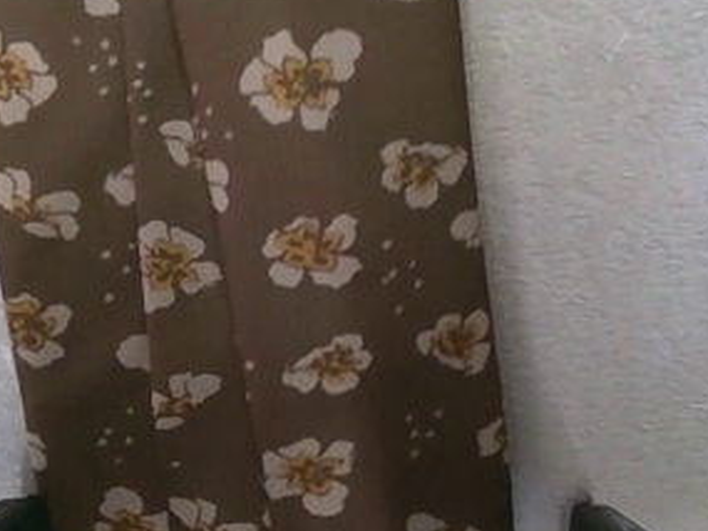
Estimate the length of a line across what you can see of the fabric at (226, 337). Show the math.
Physical size ≈ 6.0 cm
Edge pixels: (17, 359), (487, 311)
Size in pixels = √((487 - 17)² + (359 - 311)²) = 472 px
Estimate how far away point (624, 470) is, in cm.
14.9
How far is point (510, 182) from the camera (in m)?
0.133
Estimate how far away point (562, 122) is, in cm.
13.0
